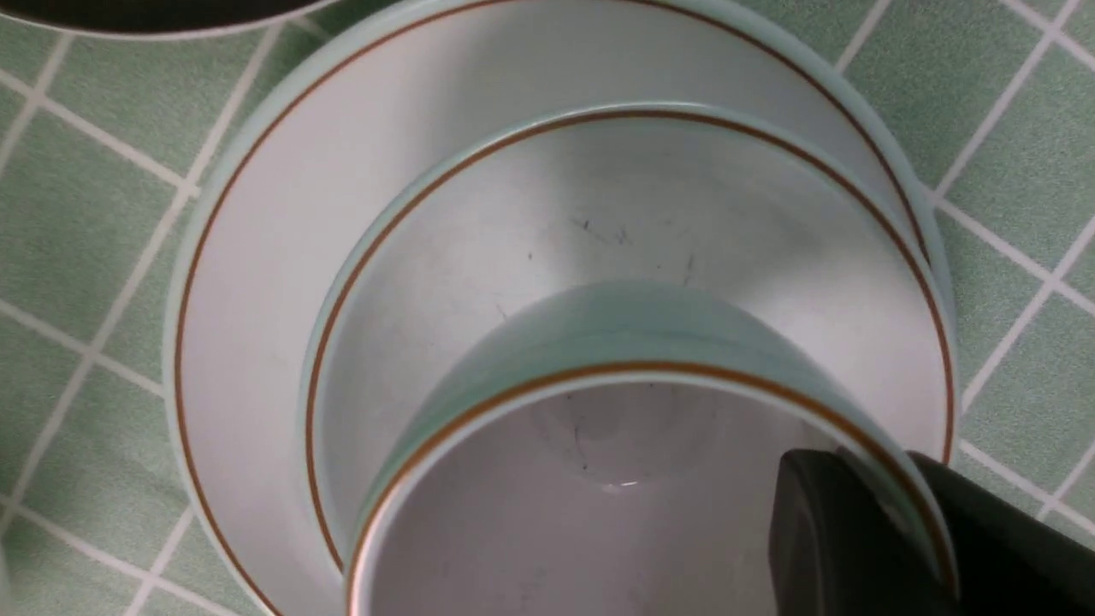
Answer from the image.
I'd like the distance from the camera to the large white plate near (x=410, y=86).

16.5 centimetres

